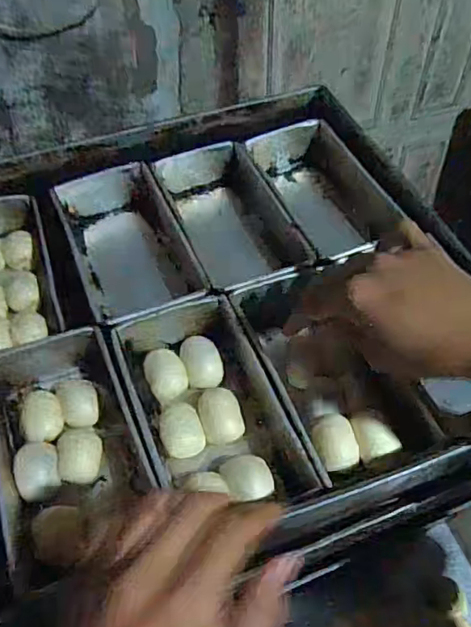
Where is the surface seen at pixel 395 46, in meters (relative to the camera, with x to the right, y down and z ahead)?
(0.411, -0.673, 1.467)

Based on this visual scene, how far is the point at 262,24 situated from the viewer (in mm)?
1289

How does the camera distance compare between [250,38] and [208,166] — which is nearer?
[208,166]

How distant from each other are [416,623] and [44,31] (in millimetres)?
1116

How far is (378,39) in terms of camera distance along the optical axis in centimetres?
144.3

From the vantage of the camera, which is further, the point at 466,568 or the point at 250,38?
the point at 250,38

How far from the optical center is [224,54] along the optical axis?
125.9cm

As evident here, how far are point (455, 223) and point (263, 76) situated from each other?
83.5cm

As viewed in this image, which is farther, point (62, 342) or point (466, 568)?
point (466, 568)

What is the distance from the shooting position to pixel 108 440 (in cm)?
43.6

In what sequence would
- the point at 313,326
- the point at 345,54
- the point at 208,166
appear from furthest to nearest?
the point at 345,54
the point at 208,166
the point at 313,326

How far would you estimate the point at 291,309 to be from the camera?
48.5cm

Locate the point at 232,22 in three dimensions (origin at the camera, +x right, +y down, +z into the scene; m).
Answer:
(-0.004, -0.608, 1.234)

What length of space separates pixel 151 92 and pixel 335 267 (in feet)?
2.87

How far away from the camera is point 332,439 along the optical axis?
41.0cm

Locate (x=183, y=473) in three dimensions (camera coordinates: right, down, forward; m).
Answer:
(-0.040, 0.124, 0.415)

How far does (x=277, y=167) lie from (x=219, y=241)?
125mm

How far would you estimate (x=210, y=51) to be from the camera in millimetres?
1226

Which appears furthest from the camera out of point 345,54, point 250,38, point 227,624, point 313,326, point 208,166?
point 345,54

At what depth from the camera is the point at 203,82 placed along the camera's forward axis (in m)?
1.25

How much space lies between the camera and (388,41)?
4.772 feet

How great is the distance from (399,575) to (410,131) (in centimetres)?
142.9

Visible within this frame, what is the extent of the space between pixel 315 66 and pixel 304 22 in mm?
109
